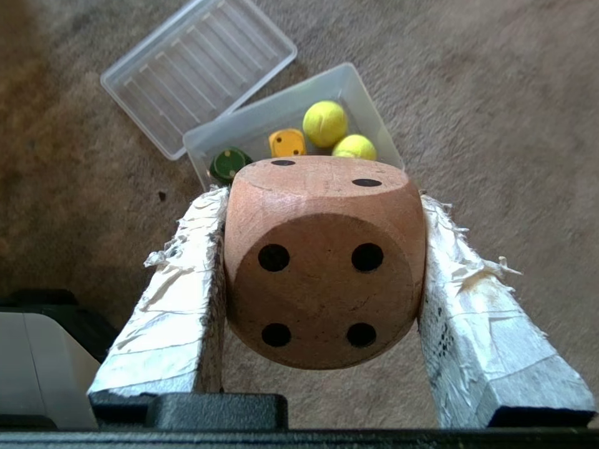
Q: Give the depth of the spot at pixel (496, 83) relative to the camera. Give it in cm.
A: 67.0 centimeters
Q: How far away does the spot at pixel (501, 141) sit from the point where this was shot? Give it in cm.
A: 65.8 centimeters
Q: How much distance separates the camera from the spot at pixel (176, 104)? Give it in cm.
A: 63.7 centimeters
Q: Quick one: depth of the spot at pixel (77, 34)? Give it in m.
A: 0.648 meters
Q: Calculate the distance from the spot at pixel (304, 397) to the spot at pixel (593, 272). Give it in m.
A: 0.492 meters
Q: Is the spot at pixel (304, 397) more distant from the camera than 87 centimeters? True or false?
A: false
